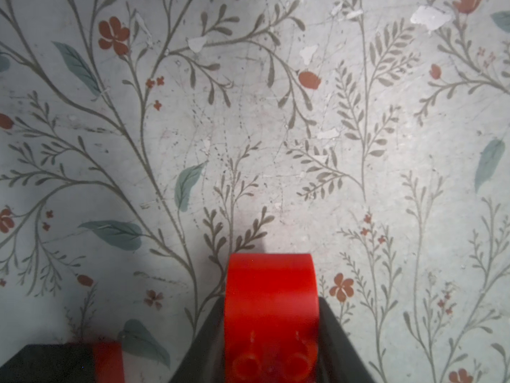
Could you tell me the side and height adjustment to line the gripper up with the red lego brick @ (270, 304)? Roughly 0 mm to the right and 16 mm up.
Find the distance between the red lego brick @ (270, 304) and the camera. Estimated at 79 mm.
